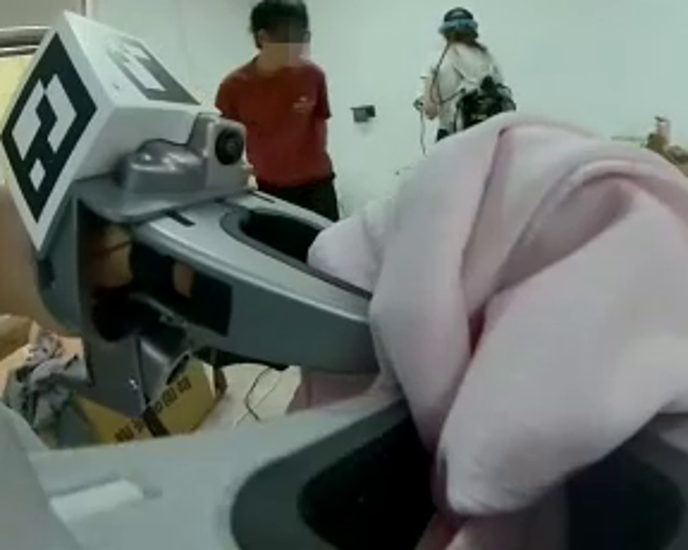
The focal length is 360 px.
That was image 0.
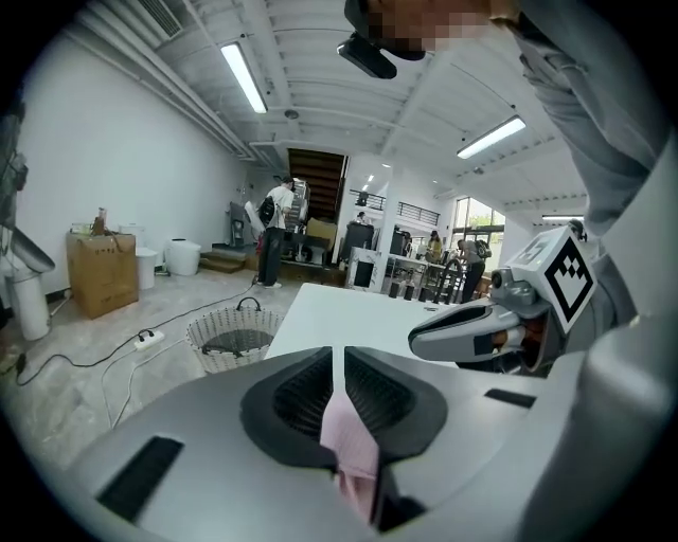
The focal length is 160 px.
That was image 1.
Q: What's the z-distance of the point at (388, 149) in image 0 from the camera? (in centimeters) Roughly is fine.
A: 291 cm
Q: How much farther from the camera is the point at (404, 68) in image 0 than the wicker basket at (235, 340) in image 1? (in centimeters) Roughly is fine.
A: 177 cm
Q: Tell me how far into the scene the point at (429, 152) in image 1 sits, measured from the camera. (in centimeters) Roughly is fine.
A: 244 cm
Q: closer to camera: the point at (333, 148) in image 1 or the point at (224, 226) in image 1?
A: The point at (333, 148) in image 1
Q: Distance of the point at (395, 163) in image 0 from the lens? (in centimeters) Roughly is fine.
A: 292 cm
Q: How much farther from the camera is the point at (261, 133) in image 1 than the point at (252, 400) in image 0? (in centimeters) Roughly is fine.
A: 77 cm
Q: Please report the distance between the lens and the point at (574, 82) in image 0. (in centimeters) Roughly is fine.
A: 187 cm
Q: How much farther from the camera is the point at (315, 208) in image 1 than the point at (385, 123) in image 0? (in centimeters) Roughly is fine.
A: 168 cm
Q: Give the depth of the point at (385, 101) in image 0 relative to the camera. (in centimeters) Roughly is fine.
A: 274 cm
